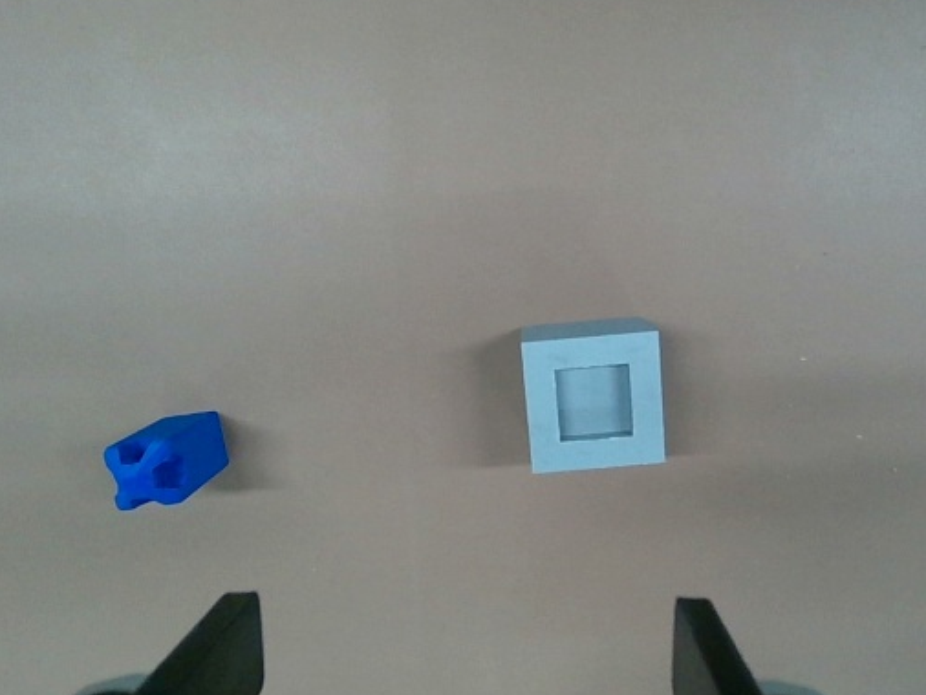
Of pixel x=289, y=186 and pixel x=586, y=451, pixel x=289, y=186 is lower.
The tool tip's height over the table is 391 mm.
